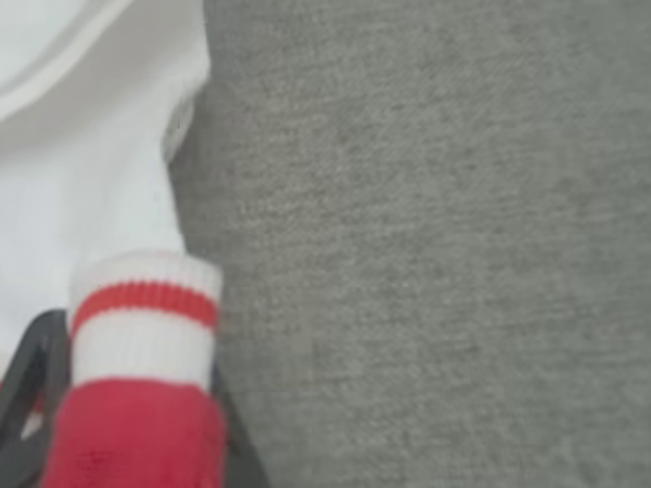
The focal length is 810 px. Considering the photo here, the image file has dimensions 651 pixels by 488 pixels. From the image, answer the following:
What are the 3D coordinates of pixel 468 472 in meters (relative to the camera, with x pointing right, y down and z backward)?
(0.015, 0.025, -0.094)

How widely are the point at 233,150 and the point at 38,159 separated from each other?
0.029 m

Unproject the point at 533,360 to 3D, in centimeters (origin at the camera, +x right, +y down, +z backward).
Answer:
(2.2, 1.3, -10.0)

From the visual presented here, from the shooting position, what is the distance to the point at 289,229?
0.368 ft

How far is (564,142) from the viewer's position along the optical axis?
0.384 feet

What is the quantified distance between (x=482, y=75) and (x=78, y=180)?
5.9 cm

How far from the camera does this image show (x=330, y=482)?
0.094 metres

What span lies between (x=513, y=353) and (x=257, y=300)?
0.030 meters

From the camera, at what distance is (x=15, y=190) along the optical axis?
0.104 m

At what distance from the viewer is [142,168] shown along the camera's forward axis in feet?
0.346

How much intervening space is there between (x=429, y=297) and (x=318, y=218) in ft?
0.059

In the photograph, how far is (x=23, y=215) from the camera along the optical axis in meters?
0.102

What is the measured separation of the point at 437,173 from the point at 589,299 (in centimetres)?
2.4

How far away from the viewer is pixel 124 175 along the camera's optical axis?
0.347 ft

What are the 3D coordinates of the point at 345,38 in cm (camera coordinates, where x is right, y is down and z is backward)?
(0.2, -3.2, -13.2)

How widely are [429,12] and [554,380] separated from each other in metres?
0.062

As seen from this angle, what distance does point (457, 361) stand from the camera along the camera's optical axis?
0.101m

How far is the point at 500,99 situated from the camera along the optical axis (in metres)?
0.122
